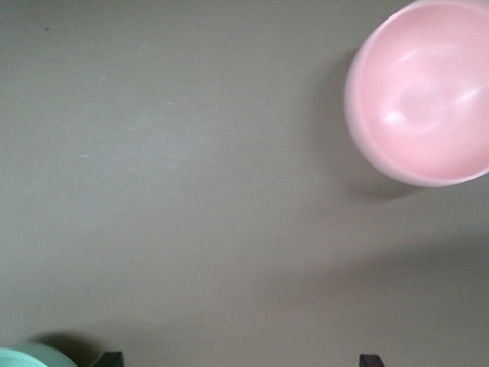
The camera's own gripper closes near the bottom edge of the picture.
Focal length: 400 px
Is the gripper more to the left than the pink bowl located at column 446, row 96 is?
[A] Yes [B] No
[A] Yes
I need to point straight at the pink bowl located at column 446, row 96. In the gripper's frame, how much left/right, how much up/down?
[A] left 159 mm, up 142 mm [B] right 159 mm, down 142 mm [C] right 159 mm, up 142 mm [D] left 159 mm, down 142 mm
[C] right 159 mm, up 142 mm
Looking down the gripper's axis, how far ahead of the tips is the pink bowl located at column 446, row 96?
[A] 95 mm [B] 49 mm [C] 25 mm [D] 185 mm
[D] 185 mm
